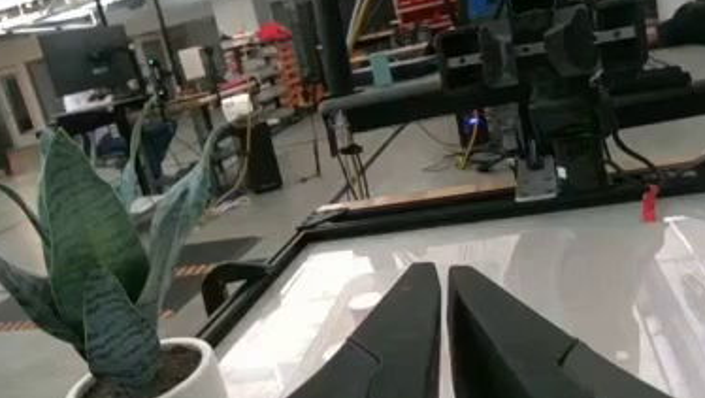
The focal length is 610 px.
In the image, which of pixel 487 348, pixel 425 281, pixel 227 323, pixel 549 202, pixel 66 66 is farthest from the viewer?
pixel 66 66

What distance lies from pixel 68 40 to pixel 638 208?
4190 mm

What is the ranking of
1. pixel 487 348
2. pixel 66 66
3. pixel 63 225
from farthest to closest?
pixel 66 66 > pixel 63 225 > pixel 487 348

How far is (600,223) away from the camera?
1.601ft

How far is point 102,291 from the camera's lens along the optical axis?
37.1cm

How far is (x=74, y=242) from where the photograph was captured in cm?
34.3

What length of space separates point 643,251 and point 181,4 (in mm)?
4422

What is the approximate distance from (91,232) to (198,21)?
437.9 centimetres

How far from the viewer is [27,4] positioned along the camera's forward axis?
4.45m

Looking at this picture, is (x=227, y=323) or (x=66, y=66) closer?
(x=227, y=323)

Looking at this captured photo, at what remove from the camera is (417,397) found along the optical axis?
62mm

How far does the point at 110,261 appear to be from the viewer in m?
0.36

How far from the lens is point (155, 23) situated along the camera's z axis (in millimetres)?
4415

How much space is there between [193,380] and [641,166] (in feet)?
1.44

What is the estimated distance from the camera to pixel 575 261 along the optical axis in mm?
446

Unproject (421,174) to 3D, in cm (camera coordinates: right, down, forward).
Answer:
(7.9, -2.8, 69.5)

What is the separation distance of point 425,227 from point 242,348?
203mm

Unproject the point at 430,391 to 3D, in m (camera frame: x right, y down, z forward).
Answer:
(0.008, 0.020, 0.065)

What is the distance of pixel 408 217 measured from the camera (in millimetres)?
582

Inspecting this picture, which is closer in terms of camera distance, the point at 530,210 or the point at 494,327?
the point at 494,327

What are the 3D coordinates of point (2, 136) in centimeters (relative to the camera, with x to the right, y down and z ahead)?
(-244.5, -44.0, 439.5)

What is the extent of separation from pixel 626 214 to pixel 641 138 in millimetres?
176

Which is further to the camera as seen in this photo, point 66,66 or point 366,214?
point 66,66
